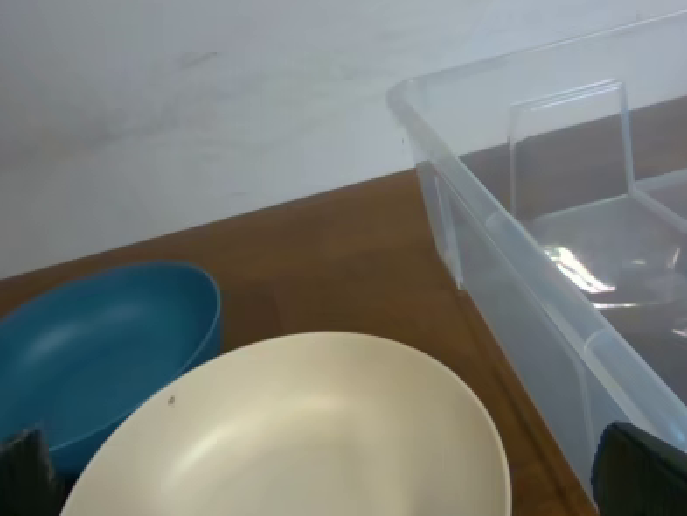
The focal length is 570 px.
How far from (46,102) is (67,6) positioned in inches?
3.62

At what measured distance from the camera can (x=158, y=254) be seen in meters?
0.58

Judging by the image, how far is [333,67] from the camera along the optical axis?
0.56m

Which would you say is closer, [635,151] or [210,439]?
[210,439]

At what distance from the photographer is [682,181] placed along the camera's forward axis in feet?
1.56

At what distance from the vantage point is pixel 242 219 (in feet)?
2.01

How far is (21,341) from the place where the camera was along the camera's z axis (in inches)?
17.17

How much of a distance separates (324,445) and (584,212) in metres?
0.29

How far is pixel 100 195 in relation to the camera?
0.58 m

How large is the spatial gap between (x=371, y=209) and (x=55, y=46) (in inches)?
13.05

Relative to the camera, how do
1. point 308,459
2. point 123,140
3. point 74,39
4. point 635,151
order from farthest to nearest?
1. point 123,140
2. point 74,39
3. point 635,151
4. point 308,459

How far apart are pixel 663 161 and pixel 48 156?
1.863ft

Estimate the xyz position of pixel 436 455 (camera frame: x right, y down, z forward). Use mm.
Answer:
(45, 96, 277)

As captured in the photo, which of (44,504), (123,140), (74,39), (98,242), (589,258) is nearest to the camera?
(44,504)

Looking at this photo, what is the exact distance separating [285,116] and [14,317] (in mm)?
310

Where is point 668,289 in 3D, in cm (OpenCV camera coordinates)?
(20.8, 2.0, 36.7)

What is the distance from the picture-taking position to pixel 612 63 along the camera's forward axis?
432mm

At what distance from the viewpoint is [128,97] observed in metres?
0.54

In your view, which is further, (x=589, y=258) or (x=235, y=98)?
(x=235, y=98)

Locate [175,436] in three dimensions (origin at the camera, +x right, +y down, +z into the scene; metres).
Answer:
(-0.093, 0.098, 0.310)

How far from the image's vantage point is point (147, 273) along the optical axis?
45.9 centimetres

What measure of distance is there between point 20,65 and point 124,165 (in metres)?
0.13

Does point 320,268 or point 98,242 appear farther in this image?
point 98,242
